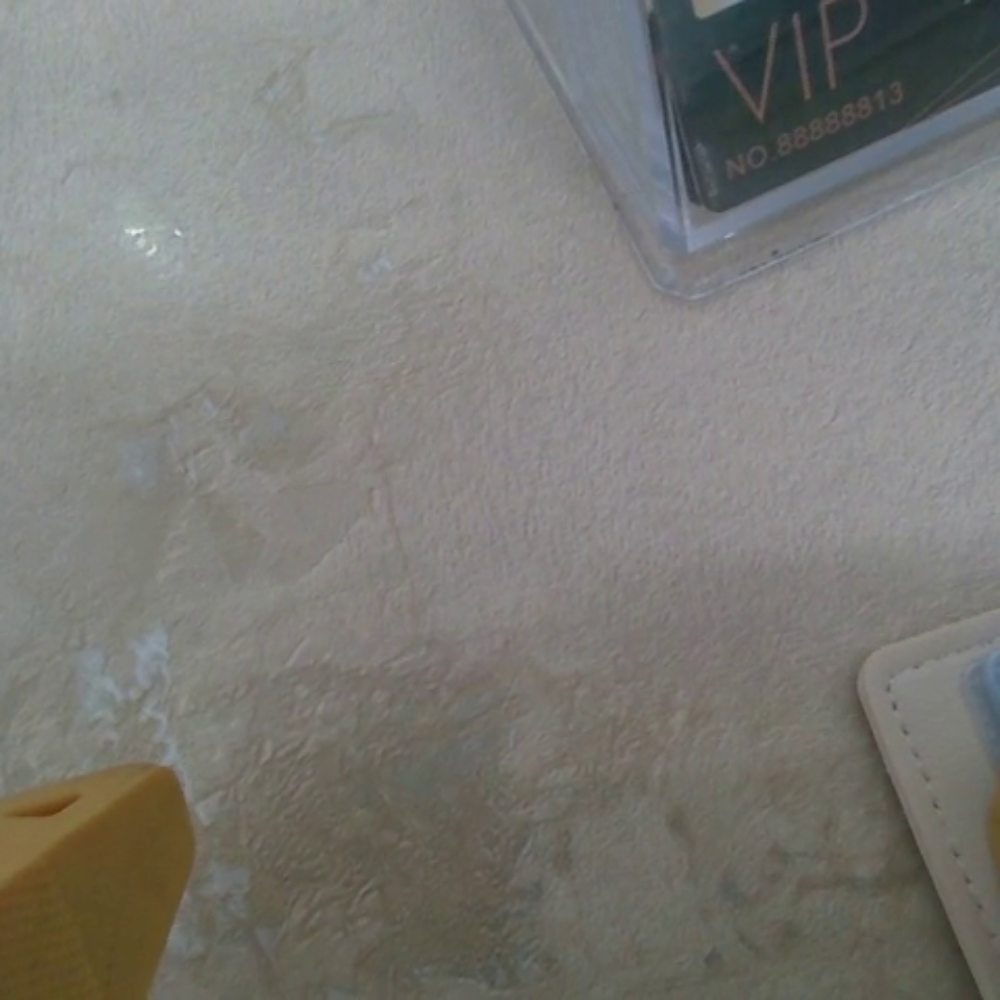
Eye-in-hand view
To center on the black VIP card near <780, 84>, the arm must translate right.
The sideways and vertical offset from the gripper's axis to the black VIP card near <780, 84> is 0.023 meters to the right and 0.074 meters up.
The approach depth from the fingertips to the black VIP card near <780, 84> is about 0.039 meters.
